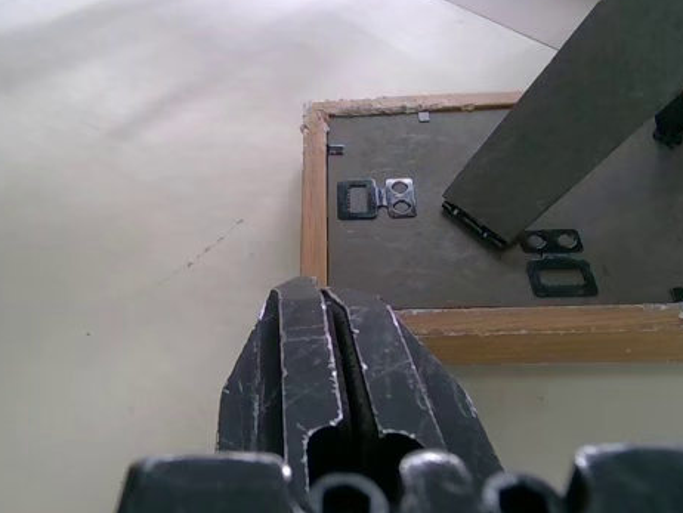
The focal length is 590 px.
What is the range offset of point 370,77 behind point 194,257? In centimeters, please. Format: JSON Answer: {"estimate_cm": 7.3}
Is point 19,318 in excess of 30 centimeters from the lens? Format: JSON Answer: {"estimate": false}
Who's closer to the camera, point 52,231 or point 308,246? Format: JSON Answer: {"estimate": "point 308,246"}
